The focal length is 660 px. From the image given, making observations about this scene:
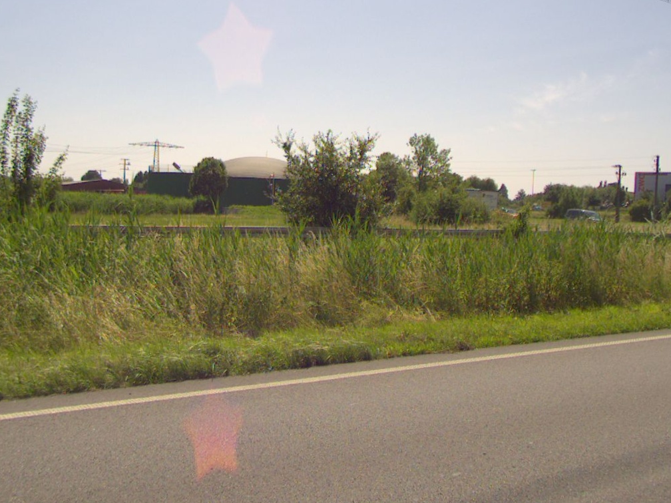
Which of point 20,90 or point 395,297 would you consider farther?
point 20,90

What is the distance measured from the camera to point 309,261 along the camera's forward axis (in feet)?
33.7

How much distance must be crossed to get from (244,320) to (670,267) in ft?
35.3

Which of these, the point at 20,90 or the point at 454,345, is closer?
the point at 454,345

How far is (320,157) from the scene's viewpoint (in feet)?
66.7

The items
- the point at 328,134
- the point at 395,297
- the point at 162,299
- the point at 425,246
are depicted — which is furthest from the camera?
the point at 328,134

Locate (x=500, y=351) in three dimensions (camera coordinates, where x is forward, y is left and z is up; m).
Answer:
(8.21, -1.94, -1.14)

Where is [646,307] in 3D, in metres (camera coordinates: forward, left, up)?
(12.04, -5.24, -0.91)

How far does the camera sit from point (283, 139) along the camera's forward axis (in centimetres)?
2097

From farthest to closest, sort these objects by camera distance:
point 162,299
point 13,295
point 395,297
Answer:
point 395,297 → point 162,299 → point 13,295

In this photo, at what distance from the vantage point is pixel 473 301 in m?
11.9

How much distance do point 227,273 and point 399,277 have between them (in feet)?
11.7

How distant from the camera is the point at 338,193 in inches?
802

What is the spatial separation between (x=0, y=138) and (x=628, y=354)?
44.0ft

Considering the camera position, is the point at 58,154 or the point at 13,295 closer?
the point at 13,295

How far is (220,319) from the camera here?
907cm

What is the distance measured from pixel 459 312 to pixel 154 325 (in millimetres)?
5380

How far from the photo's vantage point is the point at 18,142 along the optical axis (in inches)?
574

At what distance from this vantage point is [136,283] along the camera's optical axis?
969cm

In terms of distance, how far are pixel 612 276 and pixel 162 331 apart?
9599mm

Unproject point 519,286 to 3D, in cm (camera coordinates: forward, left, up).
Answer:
(1240, -327, -60)

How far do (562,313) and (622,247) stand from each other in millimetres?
5819

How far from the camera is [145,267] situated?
9733 millimetres
